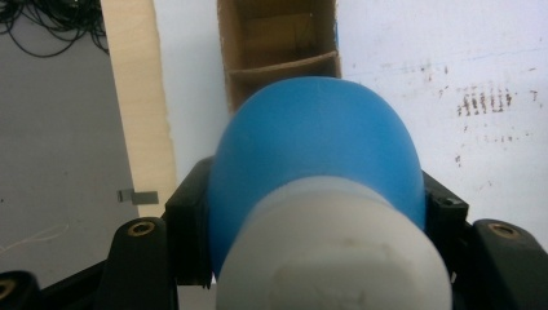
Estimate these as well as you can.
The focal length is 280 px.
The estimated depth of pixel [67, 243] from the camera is 1159 mm.
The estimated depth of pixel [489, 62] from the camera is 381 mm.
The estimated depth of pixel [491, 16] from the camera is 374 mm.
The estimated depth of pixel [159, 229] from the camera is 69 mm.
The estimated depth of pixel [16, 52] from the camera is 1076 mm.
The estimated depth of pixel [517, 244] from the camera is 63 mm.
